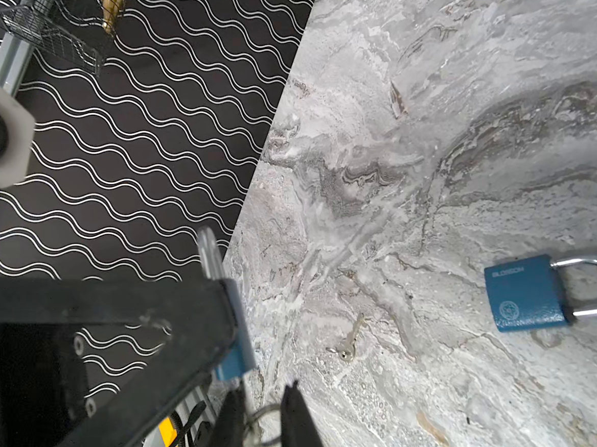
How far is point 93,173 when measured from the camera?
0.52 meters

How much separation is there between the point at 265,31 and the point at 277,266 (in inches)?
17.76

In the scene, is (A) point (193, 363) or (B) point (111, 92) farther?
(B) point (111, 92)

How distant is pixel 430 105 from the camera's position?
329 mm

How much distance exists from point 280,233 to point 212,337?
0.39m

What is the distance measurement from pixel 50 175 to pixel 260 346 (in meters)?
0.40

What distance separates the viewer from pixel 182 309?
85 mm

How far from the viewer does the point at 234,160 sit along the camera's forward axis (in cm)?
65.2

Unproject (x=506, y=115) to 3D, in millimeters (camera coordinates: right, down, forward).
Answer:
(151, -76, 269)

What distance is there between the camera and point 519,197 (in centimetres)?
24.4

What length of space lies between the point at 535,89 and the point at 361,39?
25.7 cm

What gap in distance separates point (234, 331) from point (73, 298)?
4.0 centimetres

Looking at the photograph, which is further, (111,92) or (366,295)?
(111,92)

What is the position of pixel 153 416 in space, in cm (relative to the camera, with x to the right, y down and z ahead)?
(-3.4, 4.2, 7.8)

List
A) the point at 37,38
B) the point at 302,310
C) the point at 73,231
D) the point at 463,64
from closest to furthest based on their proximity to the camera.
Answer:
the point at 463,64, the point at 302,310, the point at 37,38, the point at 73,231

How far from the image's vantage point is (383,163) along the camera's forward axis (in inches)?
14.01

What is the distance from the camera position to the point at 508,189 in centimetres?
25.1

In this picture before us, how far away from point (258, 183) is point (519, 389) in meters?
0.44

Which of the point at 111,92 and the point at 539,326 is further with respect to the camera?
the point at 111,92

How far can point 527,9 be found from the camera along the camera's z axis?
0.28 meters

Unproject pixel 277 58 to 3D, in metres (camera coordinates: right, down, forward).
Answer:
(-0.046, -0.308, 0.674)

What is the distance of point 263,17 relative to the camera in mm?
649

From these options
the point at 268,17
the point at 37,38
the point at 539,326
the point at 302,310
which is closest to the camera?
the point at 539,326
